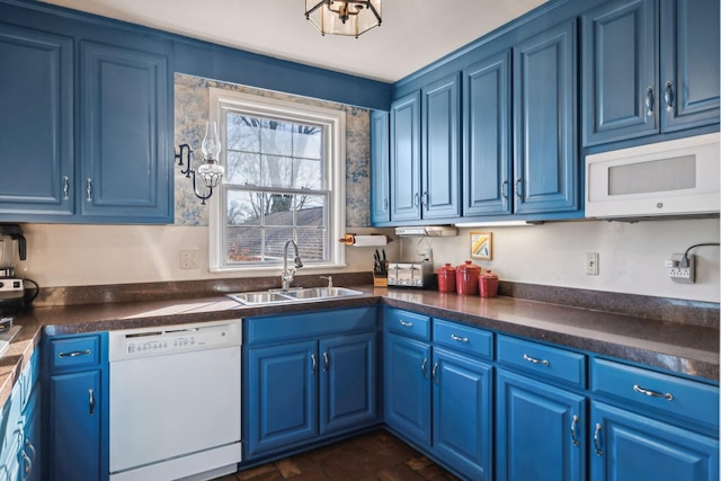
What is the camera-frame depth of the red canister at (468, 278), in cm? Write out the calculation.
Opposite edges: (468, 260), (468, 295)
Real span parallel to the image plane ~ 22.1 cm
Span in the image = 295 - 260 = 35 px
Focal length ~ 420 px
Distance from the camera = focal length * real span / span in the image = 420 * 22.1 / 35 = 265.2 cm
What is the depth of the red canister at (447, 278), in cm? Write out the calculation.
Opposite edges: (446, 263), (447, 293)
Real span parallel to the image plane ~ 19.8 cm
Span in the image = sqrt((447 - 446)**2 + (293 - 263)**2) = 30 px
Distance from the camera = focal length * real span / span in the image = 420 * 19.8 / 30 = 277.2 cm
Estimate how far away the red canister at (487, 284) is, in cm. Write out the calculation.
Opposite edges: (488, 270), (488, 298)
Real span parallel to the image plane ~ 17.3 cm
Span in the image = 298 - 270 = 28 px
Distance from the camera = focal length * real span / span in the image = 420 * 17.3 / 28 = 259.5 cm
